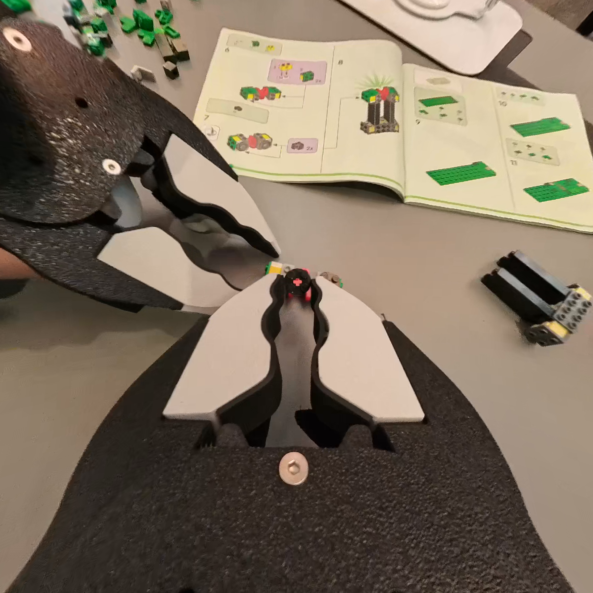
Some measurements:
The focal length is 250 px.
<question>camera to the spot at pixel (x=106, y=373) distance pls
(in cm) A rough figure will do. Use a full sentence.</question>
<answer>The distance between the lens and the spot at pixel (x=106, y=373) is 15 cm.</answer>
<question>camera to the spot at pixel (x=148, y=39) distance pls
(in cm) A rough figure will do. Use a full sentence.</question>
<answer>The distance between the lens and the spot at pixel (x=148, y=39) is 23 cm.</answer>
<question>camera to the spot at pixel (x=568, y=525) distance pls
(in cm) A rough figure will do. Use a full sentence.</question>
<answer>The distance between the lens and the spot at pixel (x=568, y=525) is 16 cm.</answer>
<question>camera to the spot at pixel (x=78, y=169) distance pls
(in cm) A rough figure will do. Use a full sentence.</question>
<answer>The distance between the lens and the spot at pixel (x=78, y=169) is 9 cm.</answer>
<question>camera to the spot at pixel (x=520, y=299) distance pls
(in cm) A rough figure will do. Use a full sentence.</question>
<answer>The distance between the lens and the spot at pixel (x=520, y=299) is 19 cm.</answer>
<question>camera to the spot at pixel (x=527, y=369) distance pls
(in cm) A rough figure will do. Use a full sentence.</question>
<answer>The distance between the lens and the spot at pixel (x=527, y=369) is 18 cm.</answer>
